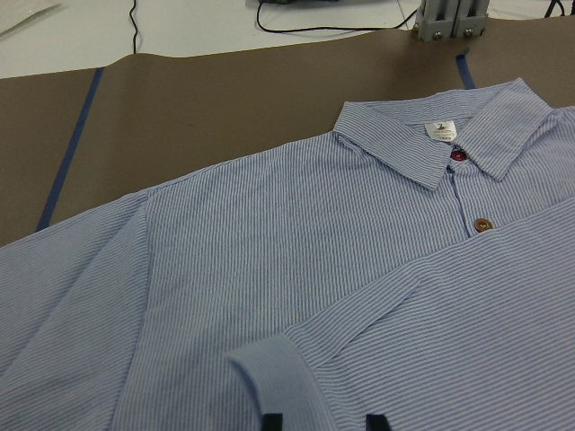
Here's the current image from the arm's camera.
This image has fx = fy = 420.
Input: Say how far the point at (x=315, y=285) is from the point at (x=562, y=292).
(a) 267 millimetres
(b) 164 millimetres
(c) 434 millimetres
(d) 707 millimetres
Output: b
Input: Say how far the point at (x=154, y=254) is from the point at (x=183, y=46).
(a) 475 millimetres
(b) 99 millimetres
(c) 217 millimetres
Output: a
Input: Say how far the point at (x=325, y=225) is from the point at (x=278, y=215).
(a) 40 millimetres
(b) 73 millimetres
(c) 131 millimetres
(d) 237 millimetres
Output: a
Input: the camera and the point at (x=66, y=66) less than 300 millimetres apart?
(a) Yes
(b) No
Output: b
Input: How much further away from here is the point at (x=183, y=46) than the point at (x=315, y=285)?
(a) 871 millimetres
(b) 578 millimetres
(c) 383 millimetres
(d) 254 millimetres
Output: c
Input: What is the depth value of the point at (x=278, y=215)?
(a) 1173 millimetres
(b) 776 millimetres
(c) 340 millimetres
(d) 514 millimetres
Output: c
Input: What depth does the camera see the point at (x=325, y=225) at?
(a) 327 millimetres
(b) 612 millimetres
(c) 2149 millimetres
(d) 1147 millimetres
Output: a
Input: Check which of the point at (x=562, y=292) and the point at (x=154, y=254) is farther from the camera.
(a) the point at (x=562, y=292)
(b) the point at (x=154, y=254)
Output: b
